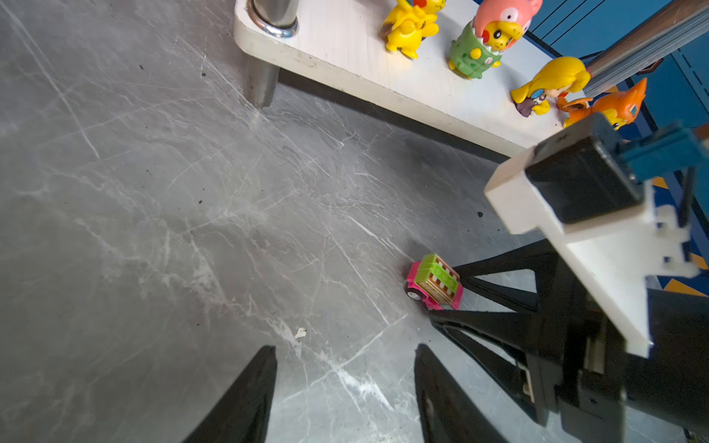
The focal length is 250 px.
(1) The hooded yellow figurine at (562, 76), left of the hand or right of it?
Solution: Right
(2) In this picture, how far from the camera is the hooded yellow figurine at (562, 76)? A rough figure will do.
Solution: 231 mm
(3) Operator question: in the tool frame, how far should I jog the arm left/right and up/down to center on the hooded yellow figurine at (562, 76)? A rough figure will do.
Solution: Right 206 mm, then up 93 mm
